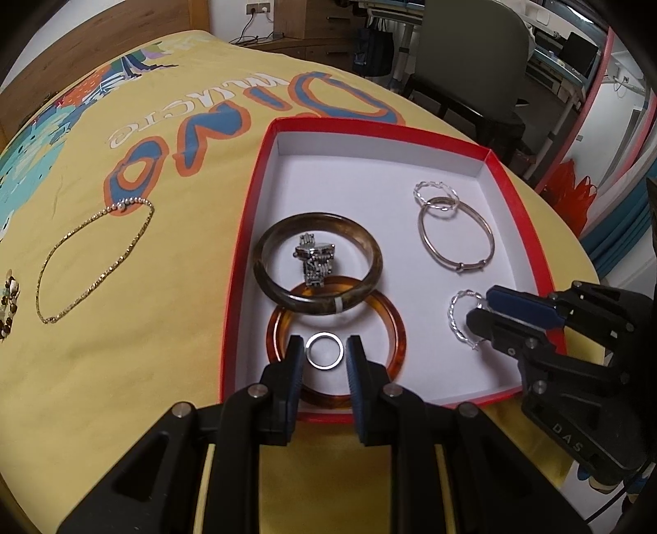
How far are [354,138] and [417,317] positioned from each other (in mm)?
151

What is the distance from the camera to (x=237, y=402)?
0.222 feet

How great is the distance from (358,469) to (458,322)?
0.107 m

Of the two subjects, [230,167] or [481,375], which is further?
[230,167]

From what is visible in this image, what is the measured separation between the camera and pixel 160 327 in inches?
4.97

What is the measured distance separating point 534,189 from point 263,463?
1627mm

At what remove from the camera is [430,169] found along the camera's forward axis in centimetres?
20.7

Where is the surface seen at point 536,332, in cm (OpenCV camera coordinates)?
(10.7, 2.8, 9.2)

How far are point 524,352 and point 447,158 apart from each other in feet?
0.595

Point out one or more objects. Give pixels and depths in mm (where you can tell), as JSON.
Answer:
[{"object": "dark bangle", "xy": [361, 242]}, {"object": "plain silver ring", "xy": [324, 349]}, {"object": "gold chain", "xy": [95, 258]}, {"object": "red box", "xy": [242, 229], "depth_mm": 127}, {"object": "amber bangle", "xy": [393, 324]}, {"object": "silver watch", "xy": [313, 263], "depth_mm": 139}]

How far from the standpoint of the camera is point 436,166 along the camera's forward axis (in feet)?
0.674

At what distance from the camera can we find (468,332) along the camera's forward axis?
0.141 meters

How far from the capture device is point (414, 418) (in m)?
0.062

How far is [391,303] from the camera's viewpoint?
142 mm

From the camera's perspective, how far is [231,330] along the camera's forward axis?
4.20 inches

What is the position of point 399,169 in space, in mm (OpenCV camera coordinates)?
(66, -95, 203)

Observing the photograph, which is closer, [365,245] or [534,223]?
[365,245]

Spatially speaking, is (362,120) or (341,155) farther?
(341,155)
